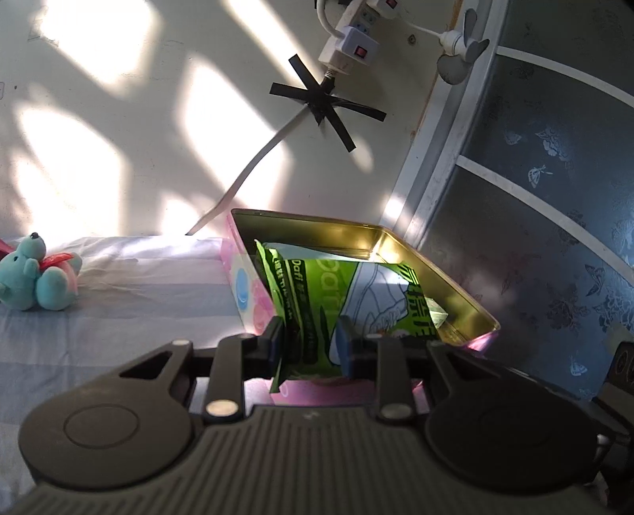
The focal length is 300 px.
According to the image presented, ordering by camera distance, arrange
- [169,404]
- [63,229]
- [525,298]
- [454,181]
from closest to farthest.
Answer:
[169,404] → [63,229] → [525,298] → [454,181]

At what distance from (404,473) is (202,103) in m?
0.423

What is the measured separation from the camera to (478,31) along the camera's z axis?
412 mm

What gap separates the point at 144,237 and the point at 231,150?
185 mm

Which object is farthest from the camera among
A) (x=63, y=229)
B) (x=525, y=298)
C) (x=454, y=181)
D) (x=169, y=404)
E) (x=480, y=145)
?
(x=454, y=181)

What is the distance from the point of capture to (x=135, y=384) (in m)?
0.062

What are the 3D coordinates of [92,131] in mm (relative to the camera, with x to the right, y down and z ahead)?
(-283, -160, 285)

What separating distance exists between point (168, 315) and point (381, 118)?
480 millimetres

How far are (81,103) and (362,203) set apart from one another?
537mm

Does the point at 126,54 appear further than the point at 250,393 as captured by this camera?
Yes

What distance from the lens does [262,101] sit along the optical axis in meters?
0.385

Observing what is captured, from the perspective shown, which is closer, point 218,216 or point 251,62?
point 251,62

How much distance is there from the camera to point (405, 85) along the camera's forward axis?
0.485m

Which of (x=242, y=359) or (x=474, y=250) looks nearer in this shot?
(x=242, y=359)

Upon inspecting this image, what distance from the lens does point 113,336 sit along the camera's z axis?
8.93 inches

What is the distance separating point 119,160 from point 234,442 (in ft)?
1.324

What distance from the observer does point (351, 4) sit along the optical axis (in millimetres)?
318

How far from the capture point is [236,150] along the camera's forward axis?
411 mm

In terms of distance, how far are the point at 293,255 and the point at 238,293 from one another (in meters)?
0.104

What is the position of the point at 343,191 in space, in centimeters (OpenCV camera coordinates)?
(6.7, -12.0, 55.9)

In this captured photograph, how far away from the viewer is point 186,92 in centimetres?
32.6

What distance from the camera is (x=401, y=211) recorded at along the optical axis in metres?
0.614

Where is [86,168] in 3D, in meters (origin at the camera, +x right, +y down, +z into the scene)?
(-0.301, -0.116, 0.305)
